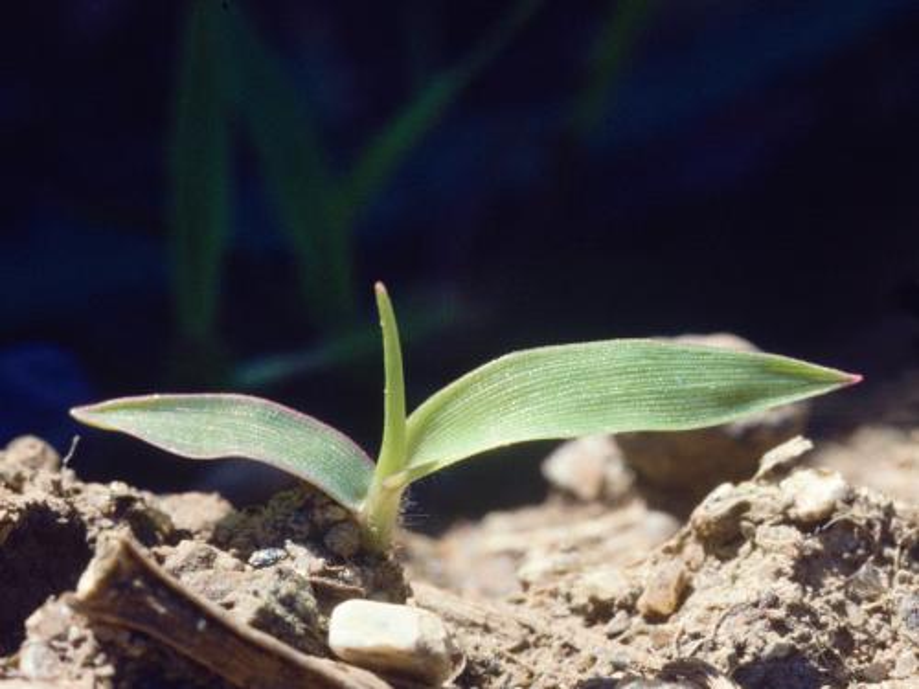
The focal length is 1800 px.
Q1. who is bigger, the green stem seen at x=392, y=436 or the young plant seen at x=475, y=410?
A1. The young plant.

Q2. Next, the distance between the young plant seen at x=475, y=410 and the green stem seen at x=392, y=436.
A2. 0.5 centimeters.

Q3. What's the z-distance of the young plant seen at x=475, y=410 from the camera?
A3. 9.7 centimeters.

